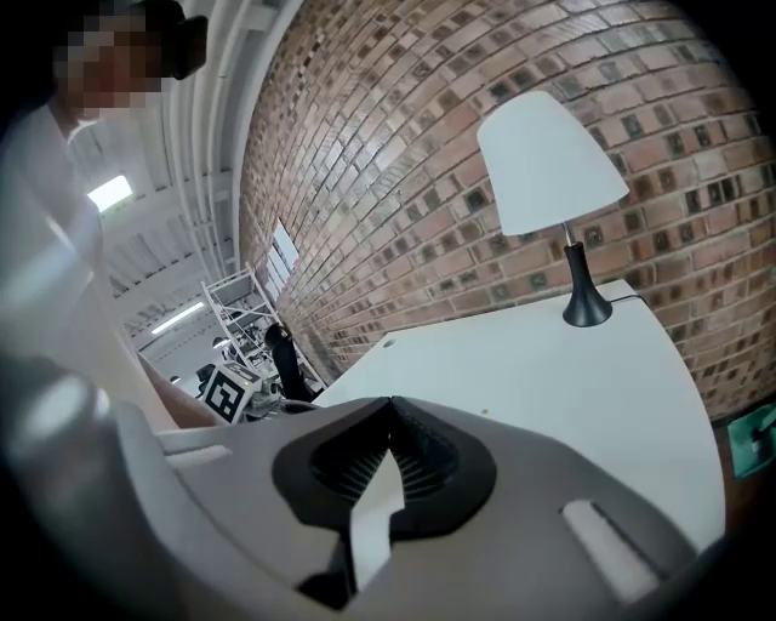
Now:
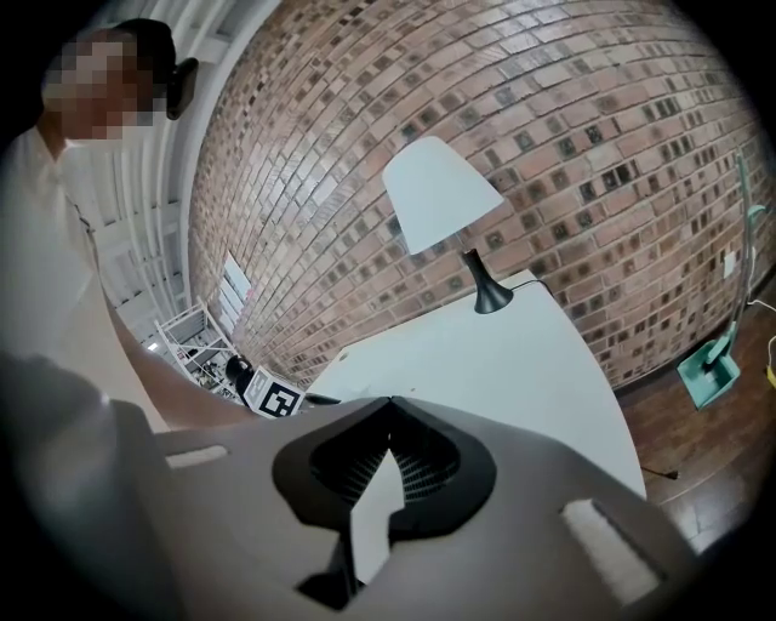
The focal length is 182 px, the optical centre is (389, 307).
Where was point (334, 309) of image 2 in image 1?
[385, 290]
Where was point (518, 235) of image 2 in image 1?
[619, 236]
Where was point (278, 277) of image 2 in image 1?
[328, 248]
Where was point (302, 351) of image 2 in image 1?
[344, 328]
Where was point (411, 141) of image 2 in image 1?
[503, 102]
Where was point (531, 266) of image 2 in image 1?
[627, 276]
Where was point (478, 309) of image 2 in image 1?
[569, 319]
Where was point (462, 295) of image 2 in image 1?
[543, 296]
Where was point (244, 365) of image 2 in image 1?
[284, 333]
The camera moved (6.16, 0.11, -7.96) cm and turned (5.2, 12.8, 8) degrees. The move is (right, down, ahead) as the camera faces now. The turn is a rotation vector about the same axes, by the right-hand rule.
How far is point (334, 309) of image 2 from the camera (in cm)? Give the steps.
In image 1: (385, 290)
Lens distortion: small
With the camera's turn undone = (385, 290) rotated by (-5.2, -12.8, -8) degrees = (342, 310)
Disparity in x = 342 − 334 = 8 px, too small to triangulate
Depth by eye ≈ 78.2 cm
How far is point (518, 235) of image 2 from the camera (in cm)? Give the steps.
In image 1: (619, 236)
Lens distortion: too large to triangulate
Depth by eye ≈ 39.9 cm
